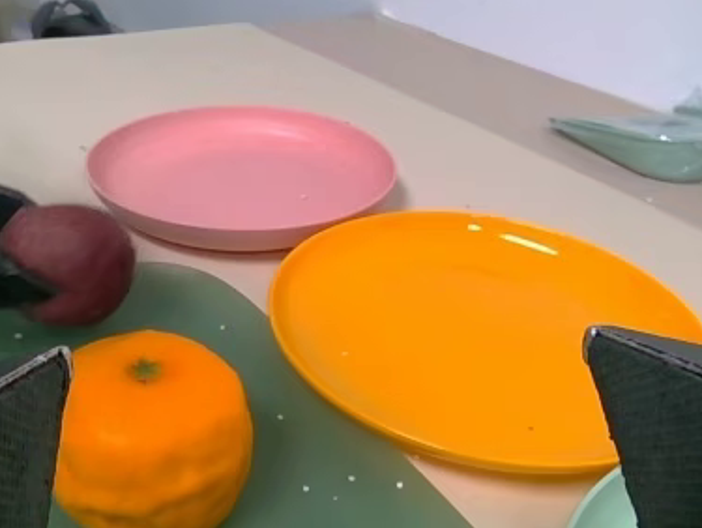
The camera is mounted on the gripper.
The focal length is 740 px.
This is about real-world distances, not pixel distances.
Going straight from the spot at pixel (536, 128) to the spot at pixel (70, 336) covers 44 cm.
Of the spot at pixel (317, 446) and the spot at pixel (126, 364), the one nearer the lens is the spot at pixel (126, 364).
The camera sees the spot at pixel (446, 137) at a depth of 60 cm.
Looking through the camera, the spot at pixel (461, 148) is about 58 cm away.
Between the spot at pixel (511, 306) and the spot at pixel (70, 336), the more distant from the lens is the spot at pixel (511, 306).
From the viewpoint of this photo, the spot at pixel (536, 128) is 63 cm away.
